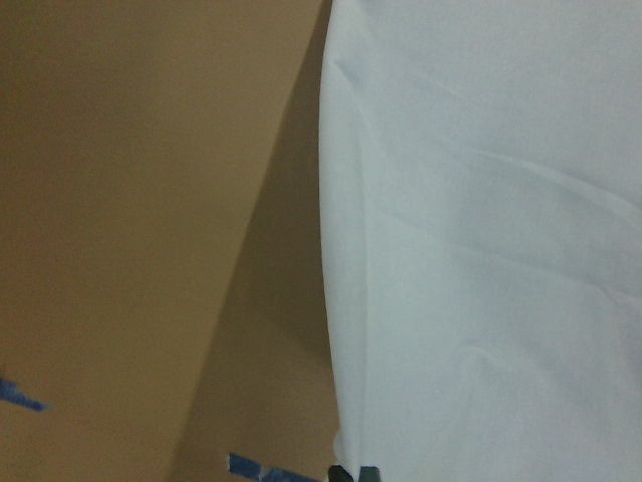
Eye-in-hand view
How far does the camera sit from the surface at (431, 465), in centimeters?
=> 25.3 cm
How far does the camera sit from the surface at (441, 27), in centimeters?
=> 26.7 cm
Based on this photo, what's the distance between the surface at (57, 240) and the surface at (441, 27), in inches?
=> 9.5 in
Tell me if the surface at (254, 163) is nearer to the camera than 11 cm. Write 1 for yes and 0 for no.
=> 0
